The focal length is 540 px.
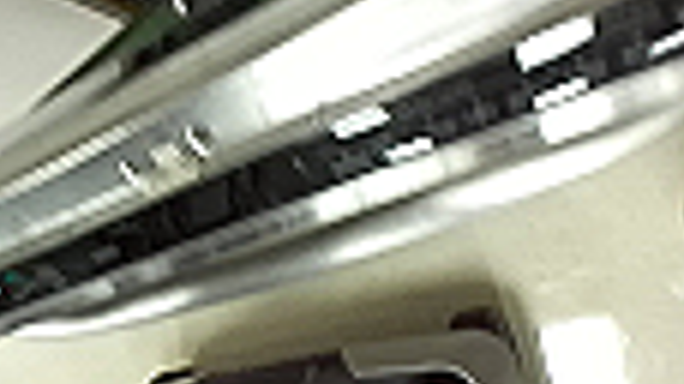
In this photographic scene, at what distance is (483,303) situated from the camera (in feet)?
2.726

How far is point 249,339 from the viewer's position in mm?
1002

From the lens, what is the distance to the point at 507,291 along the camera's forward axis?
0.818 meters

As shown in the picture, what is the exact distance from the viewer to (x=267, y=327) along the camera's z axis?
987 mm

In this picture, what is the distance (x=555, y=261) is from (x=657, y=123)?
55.5cm

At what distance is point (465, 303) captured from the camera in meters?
0.842

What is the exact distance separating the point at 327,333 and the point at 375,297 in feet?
0.364

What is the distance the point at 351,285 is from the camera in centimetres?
92.2

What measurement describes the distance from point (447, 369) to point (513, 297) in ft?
0.881

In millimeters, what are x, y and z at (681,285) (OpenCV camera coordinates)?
(472, 130, 730)

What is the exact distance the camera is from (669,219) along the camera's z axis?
74.2cm

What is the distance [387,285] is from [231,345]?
0.337 meters

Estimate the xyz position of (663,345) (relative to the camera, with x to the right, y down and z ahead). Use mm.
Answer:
(446, 213, 726)

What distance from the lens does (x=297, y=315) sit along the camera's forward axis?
0.962 m

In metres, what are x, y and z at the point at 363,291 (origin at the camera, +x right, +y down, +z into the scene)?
(0.036, 0.168, 0.912)

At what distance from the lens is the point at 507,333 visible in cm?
77.4

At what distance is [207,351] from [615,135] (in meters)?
0.932
